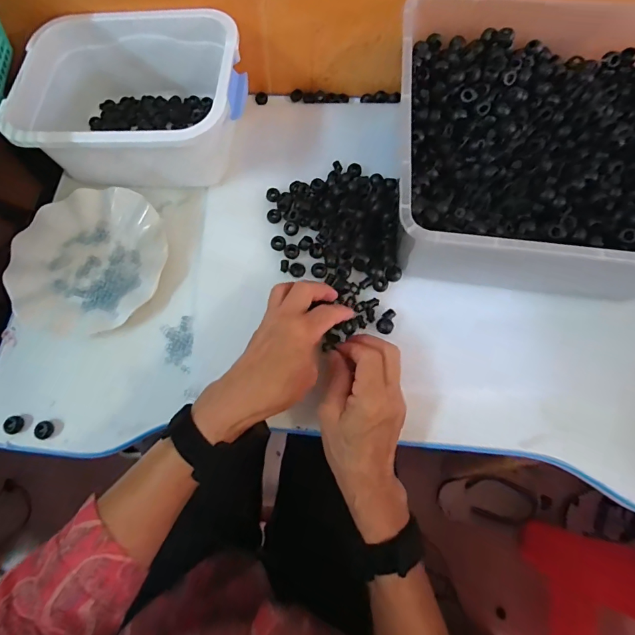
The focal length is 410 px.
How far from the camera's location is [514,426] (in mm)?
478

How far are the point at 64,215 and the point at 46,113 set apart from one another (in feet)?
0.42

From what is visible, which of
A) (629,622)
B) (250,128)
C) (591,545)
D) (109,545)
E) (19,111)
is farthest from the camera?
(591,545)

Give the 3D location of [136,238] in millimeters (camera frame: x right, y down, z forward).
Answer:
(-223, -98, 475)

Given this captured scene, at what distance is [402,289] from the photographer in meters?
0.47

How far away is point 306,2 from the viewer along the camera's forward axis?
0.42m

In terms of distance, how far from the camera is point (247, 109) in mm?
537

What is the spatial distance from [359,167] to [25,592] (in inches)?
19.48

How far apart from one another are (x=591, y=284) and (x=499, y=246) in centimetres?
19.3

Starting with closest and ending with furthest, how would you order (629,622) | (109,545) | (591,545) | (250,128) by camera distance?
(109,545) → (250,128) → (629,622) → (591,545)

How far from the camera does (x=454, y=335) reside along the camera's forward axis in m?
0.48

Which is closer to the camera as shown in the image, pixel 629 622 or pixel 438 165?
pixel 438 165

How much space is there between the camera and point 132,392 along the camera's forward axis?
43.3 cm

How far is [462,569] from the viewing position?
1.02 meters

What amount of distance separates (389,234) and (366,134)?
166 mm

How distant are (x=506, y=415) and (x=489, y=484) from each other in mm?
660

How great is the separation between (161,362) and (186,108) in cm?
34.4

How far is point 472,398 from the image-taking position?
1.566 ft

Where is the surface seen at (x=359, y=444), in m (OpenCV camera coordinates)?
(0.032, 0.101, 0.371)

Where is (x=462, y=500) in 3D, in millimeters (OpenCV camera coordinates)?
(314, 395, 1048)

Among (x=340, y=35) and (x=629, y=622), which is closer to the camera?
(x=340, y=35)

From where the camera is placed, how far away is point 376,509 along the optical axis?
0.37 meters

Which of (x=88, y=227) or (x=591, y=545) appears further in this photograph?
(x=591, y=545)
